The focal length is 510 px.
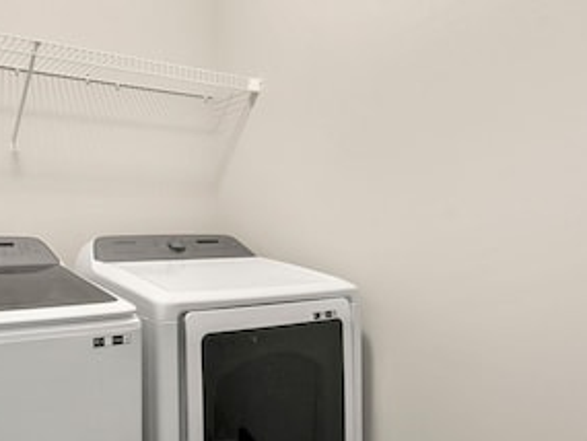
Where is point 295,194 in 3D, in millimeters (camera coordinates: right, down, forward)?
(-21, -88, 1850)

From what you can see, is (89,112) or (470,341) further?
(89,112)

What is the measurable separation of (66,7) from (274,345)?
1413mm

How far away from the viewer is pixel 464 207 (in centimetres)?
143

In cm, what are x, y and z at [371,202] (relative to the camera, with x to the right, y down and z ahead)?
(20, -5, 162)

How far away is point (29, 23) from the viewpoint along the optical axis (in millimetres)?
1631

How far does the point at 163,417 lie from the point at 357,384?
61 cm

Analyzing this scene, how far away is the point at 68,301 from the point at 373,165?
984mm

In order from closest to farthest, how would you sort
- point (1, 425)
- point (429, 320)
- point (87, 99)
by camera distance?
point (1, 425) < point (429, 320) < point (87, 99)

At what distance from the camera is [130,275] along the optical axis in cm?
133

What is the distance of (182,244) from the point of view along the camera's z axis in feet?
5.72

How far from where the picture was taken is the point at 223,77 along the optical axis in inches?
78.0

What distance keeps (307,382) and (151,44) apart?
56.3 inches

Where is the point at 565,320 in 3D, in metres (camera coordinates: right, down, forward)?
(0.55, 0.22, 1.26)

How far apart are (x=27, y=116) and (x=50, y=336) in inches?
40.9

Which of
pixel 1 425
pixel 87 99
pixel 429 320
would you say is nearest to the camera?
pixel 1 425

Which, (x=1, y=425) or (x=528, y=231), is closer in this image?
(x=1, y=425)

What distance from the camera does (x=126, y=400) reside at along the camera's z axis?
103 cm

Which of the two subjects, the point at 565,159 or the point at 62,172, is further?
the point at 62,172

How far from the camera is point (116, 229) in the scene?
1.86m

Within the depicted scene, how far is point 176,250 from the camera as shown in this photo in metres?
1.71

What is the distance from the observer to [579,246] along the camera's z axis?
4.09 feet

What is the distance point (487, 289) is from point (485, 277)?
3cm
